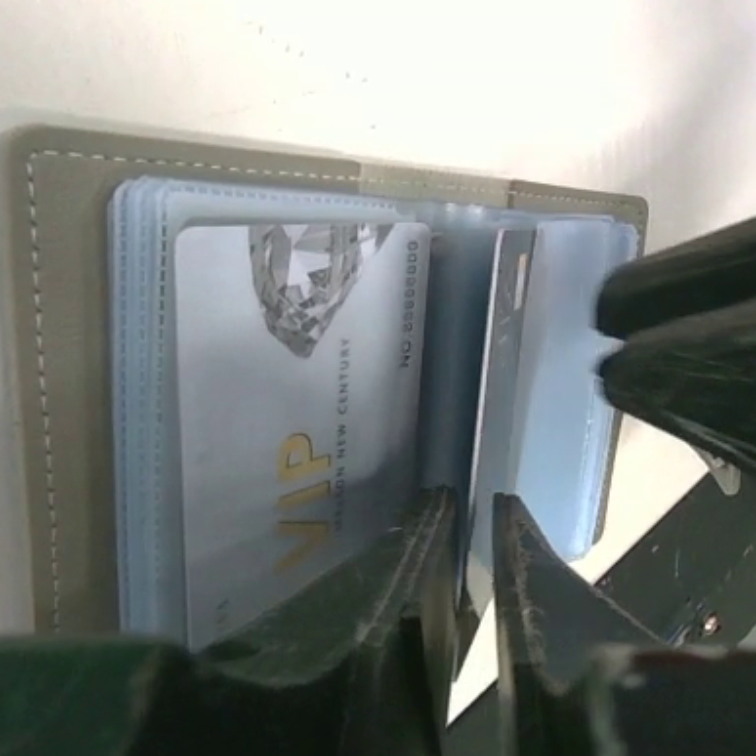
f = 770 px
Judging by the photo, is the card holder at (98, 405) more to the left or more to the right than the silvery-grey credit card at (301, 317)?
left
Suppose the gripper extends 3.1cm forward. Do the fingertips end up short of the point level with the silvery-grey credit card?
No.
